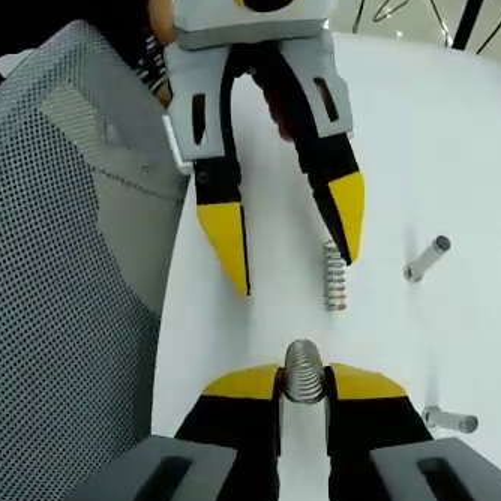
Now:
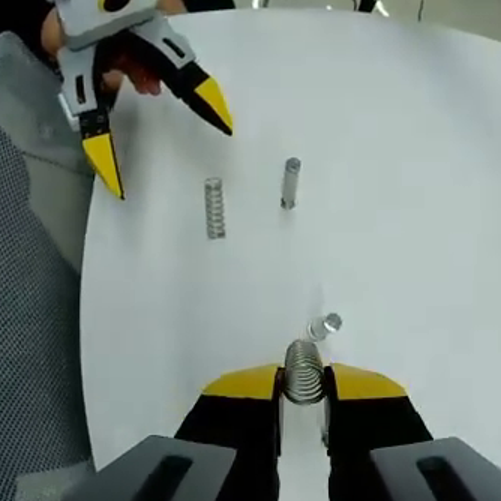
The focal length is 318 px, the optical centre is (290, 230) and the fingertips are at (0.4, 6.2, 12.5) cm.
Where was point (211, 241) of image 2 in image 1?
[328, 313]
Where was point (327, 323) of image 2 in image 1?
[463, 425]
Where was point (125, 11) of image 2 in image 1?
[278, 15]
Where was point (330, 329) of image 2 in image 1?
[464, 432]
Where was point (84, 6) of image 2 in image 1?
out of view
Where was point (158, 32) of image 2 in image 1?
[315, 64]
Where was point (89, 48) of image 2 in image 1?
[217, 52]
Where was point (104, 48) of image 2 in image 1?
[236, 62]
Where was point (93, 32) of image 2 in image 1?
[223, 31]
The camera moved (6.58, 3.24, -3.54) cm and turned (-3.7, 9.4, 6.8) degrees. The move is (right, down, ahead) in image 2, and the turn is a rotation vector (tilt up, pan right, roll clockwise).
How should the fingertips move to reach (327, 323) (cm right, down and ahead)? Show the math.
Match in image 1: (463, 425)
Lens distortion: too large to triangulate
Estimated depth ~ 18.7 cm
Right of the camera ~ 2.2 cm
Down from the camera ~ 5.7 cm
From the fingertips = (right, down, depth) - fingertips = (2.2, 5.7, 18.7) - (0.4, 6.2, 12.5) = (1.8, -0.5, 6.2) cm
Between the fingers? no
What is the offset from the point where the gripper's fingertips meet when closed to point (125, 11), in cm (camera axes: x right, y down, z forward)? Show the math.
Match in image 1: (278, 15)
Lens distortion: too large to triangulate
Estimated depth ~ 16.1 cm
Right of the camera ~ -11.6 cm
Down from the camera ~ -15.4 cm
From the fingertips = (right, down, depth) - fingertips = (-11.6, -15.4, 16.1) - (0.4, 6.2, 12.5) = (-12.0, -21.6, 3.6) cm
Between the fingers? no
